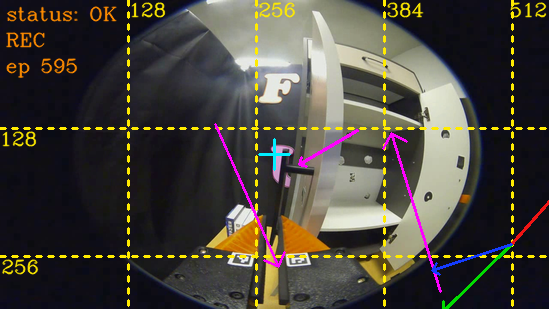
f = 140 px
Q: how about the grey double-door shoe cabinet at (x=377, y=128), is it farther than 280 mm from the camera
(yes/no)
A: No
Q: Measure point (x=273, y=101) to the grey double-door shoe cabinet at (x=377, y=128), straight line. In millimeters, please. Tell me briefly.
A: I'd say 240 mm.
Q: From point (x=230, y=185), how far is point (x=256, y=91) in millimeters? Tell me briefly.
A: The distance is about 276 mm.
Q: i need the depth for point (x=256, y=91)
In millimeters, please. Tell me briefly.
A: Estimated at 317 mm.
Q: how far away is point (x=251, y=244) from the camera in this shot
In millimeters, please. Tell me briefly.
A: 70 mm or so.
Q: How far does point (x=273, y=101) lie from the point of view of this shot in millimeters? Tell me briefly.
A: It's about 309 mm away.
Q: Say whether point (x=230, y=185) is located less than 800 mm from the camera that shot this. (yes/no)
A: Yes
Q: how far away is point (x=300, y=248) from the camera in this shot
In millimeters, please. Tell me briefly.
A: The depth is 65 mm.
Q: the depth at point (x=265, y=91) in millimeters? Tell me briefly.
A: About 313 mm.
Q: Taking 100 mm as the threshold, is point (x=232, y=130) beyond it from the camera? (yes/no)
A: Yes
